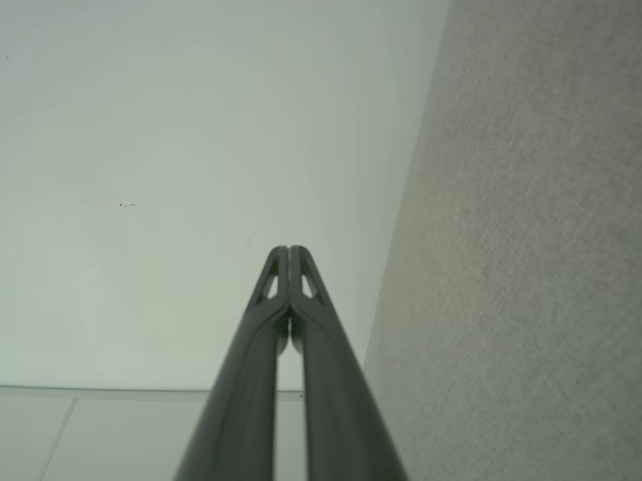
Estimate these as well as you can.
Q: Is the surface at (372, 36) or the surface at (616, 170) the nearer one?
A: surface at (616, 170)
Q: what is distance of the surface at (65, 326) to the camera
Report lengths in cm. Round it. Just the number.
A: 68
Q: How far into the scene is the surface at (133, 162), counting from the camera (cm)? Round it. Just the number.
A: 52
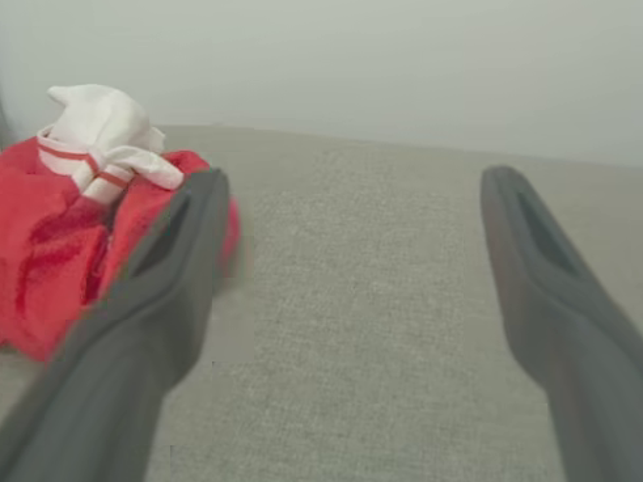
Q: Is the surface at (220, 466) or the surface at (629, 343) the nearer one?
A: surface at (629, 343)
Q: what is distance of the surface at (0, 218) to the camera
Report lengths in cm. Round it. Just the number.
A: 30
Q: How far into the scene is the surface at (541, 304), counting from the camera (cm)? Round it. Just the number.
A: 8
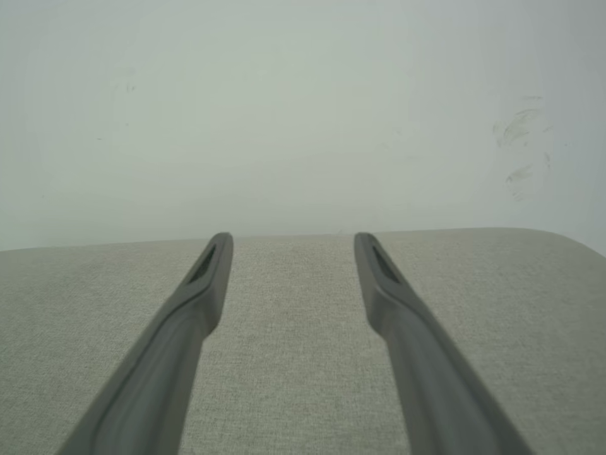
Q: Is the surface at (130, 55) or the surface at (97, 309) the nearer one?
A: surface at (97, 309)
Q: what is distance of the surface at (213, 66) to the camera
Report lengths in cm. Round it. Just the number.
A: 56
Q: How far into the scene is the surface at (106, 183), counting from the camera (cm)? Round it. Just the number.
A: 68
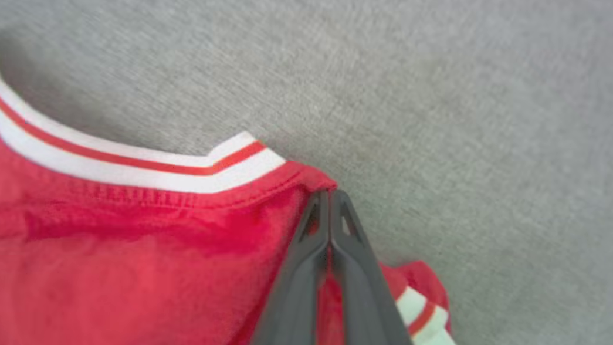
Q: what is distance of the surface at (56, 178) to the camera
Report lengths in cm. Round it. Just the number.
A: 11
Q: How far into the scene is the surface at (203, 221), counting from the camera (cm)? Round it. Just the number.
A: 11
